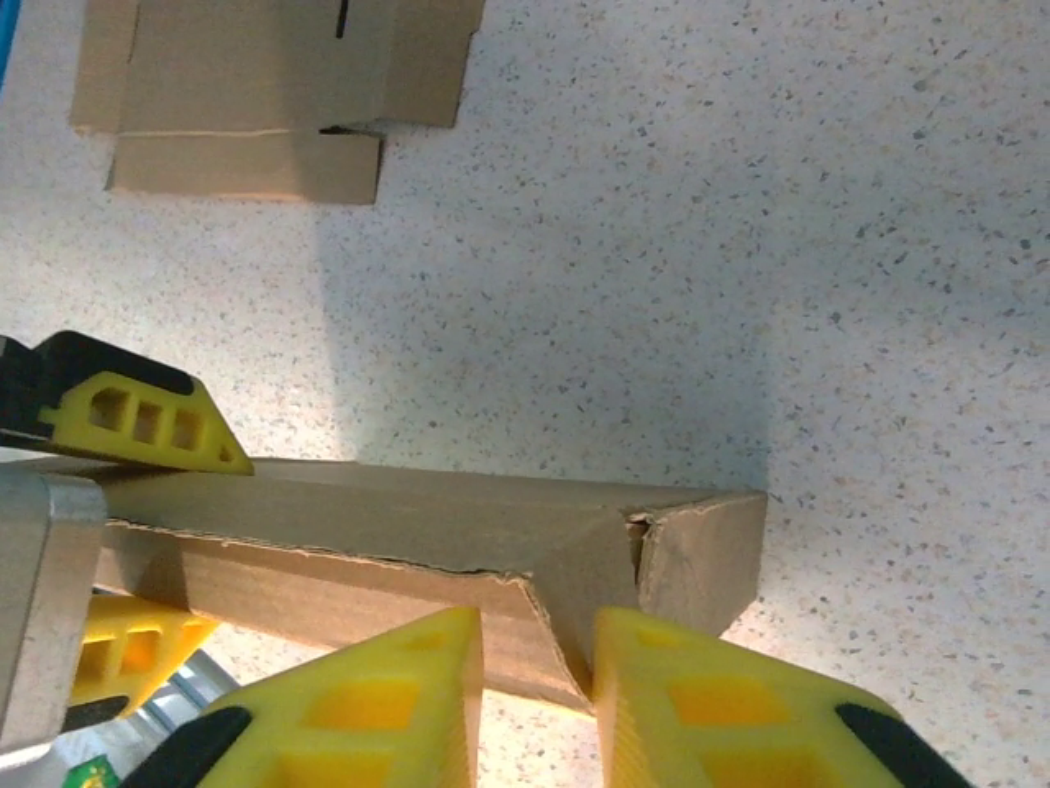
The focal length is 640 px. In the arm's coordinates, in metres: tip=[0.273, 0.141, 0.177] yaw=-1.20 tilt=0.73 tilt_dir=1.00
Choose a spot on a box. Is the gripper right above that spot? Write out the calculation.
Box: at (232, 97)
Spot straight below the gripper: (536, 639)
Offset right in the image ≈ -0.280 m
Offset up in the image ≈ 0.251 m
Image right, in the arm's axes = (cos(yaw), sin(yaw)) = (cos(-1.20), sin(-1.20)) = (0.362, -0.932)
Image up, in the arm's axes = (-sin(yaw), cos(yaw)) = (0.932, 0.362)
Move = offset right · image right + offset up · image up = -0.280 · (0.362, -0.932) + 0.251 · (0.932, 0.362) = (0.133, 0.352) m
Goal = tip + move = (0.273, 0.141) + (0.133, 0.352) = (0.406, 0.493) m
Length of the move = √(0.133² + 0.352²) = 0.376 m
Lined up (within 0.02 m)? 0.376 ≥ 0.02, so no
